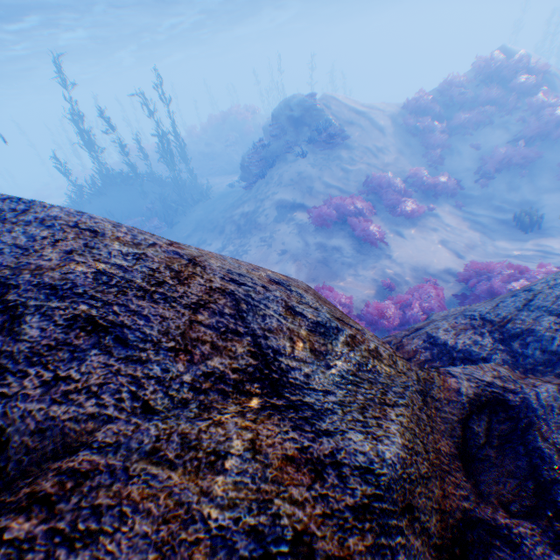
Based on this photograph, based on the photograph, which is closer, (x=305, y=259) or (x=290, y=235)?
(x=305, y=259)

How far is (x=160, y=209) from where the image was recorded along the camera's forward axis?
18.0m

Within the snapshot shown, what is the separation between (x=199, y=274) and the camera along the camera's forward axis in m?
1.52

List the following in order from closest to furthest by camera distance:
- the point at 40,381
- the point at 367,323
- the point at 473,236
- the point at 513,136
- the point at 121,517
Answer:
the point at 121,517 < the point at 40,381 < the point at 367,323 < the point at 473,236 < the point at 513,136

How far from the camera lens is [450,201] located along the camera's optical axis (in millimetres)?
12328

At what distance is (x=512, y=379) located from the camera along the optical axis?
7.21 ft

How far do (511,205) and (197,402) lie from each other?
49.3 feet

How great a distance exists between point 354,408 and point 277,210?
38.8 feet

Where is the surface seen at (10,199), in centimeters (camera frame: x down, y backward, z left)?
(-43, -149, 143)

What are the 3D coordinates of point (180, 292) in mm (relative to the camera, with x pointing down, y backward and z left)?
(63, -1384, 491)

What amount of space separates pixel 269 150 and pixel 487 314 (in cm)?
1401

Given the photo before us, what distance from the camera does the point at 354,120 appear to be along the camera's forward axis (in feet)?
47.1

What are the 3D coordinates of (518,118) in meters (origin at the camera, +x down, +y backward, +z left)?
(-7.19, -12.48, -10.62)

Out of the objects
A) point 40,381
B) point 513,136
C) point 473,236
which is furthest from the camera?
point 513,136

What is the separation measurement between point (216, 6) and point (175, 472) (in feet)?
125

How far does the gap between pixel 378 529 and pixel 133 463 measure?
2.71 ft

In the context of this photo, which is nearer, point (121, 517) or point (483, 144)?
point (121, 517)

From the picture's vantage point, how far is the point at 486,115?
13.7 meters

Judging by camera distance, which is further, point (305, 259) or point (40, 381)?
point (305, 259)

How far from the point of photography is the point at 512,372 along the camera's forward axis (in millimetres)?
2369

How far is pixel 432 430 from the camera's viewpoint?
1.52 m

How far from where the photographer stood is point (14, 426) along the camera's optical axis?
90cm

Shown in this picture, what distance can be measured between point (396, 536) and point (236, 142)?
26.6 m
